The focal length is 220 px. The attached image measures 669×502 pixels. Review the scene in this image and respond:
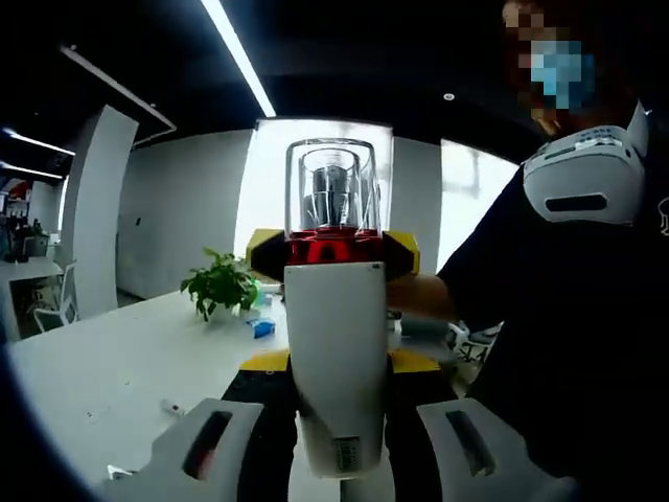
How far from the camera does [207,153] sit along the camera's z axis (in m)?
2.403

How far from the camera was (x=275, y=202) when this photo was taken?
8.143ft

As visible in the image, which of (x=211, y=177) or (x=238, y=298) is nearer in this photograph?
(x=238, y=298)

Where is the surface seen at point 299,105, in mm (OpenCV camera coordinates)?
(-501, -1864, 2360)

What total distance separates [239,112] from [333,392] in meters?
3.341

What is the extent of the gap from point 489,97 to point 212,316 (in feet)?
10.482

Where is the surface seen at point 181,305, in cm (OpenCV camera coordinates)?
(-93.2, 32.7, 103.9)

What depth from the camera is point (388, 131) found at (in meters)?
2.486

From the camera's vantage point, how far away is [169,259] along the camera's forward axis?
2364 mm

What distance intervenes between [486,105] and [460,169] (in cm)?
99.8

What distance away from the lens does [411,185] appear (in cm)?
248.2

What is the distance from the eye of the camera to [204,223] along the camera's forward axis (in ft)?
7.868

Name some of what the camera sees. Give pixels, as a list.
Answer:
- counter (115, 366)

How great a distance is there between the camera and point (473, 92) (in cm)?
163.9

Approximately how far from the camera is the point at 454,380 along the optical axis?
1632 mm

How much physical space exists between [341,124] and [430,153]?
3.916 feet

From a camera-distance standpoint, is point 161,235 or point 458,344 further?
point 161,235

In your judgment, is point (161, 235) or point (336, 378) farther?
point (161, 235)
